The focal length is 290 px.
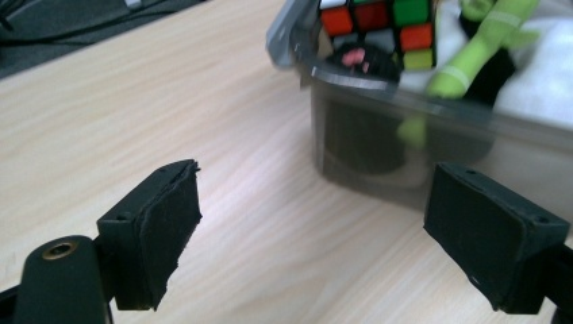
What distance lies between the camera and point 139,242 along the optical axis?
64 mm

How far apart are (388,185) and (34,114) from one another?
35.0 cm

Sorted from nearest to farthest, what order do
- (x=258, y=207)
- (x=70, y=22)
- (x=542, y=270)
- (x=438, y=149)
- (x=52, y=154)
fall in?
(x=542, y=270) < (x=438, y=149) < (x=258, y=207) < (x=52, y=154) < (x=70, y=22)

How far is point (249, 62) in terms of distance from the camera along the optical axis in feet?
1.082

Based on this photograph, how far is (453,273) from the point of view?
0.213 metres

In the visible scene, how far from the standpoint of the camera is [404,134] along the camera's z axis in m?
0.160

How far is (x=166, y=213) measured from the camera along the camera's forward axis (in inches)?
3.00

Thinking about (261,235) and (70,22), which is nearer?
(261,235)

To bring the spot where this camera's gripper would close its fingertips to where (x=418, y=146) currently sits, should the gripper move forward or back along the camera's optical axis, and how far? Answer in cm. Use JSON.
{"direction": "forward", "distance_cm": 5.2}

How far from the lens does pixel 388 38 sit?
0.536 feet

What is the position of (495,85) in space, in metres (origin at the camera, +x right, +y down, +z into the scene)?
(0.135, -0.049, 0.188)

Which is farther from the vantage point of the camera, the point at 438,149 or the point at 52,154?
the point at 52,154

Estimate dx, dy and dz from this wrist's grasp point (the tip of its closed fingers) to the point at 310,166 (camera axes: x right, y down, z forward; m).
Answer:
(0.011, -0.004, 0.146)

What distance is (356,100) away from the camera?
0.139 m

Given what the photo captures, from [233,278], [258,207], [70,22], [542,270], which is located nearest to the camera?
[542,270]

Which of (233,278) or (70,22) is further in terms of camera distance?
(70,22)

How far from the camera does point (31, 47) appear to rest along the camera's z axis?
1.303 metres

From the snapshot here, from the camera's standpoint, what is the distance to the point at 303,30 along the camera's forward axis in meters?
0.154

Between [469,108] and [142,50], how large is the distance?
1.143 ft

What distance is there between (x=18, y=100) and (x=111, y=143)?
0.426ft

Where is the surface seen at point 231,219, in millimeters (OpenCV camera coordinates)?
(-44, 46, 237)

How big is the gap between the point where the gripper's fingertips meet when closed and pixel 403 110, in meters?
0.057

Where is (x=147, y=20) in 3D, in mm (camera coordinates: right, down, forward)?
(-660, -675, 1389)

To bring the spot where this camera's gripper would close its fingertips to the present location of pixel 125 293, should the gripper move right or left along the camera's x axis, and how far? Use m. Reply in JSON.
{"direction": "left", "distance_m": 0.047}

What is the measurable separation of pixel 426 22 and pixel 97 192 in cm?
27.5

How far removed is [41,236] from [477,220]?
0.967 ft

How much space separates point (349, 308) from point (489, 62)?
7.36 inches
